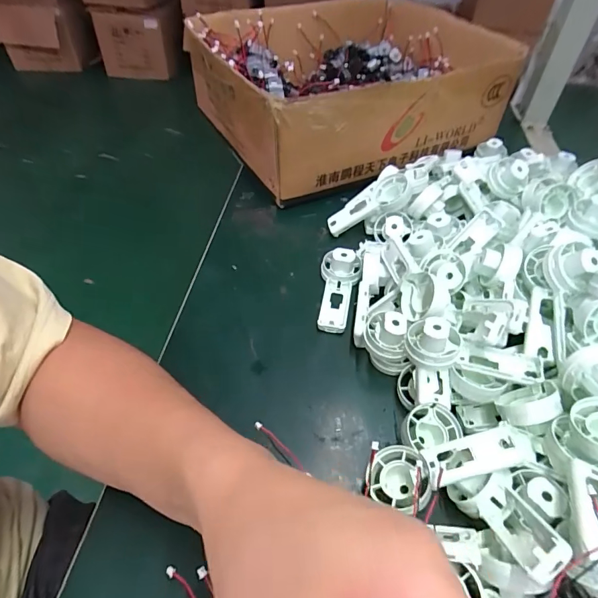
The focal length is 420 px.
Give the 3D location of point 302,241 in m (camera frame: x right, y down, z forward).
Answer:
(0.004, -0.063, 0.452)

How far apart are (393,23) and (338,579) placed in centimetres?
77.5

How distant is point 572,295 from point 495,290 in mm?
57

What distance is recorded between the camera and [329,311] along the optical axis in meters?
0.384

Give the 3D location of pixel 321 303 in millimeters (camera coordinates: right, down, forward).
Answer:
(22, 4, 391)

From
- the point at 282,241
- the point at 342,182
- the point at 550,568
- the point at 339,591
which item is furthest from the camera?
the point at 342,182

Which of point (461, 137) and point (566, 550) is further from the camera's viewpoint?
point (461, 137)

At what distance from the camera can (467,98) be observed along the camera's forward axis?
0.507 meters

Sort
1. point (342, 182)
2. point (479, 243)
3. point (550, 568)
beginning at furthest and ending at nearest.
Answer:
point (342, 182) > point (479, 243) > point (550, 568)

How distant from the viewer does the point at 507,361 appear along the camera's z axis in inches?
11.79

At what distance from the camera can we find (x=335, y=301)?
1.289ft

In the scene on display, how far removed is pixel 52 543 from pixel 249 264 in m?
0.322

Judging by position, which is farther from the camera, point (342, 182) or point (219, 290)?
point (342, 182)

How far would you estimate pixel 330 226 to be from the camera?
1.494 feet

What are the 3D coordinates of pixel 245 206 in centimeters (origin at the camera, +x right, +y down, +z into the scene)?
(-6.4, -11.1, 49.8)

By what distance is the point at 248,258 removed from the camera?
1.404 feet

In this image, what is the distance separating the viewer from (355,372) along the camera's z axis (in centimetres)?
33.3

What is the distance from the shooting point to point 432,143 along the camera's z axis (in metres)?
0.534

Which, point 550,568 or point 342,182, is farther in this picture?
point 342,182

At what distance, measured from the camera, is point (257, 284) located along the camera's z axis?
40.7cm

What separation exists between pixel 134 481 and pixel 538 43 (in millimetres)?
777

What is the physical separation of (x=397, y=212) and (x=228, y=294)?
0.638 ft

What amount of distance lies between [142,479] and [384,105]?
424 millimetres
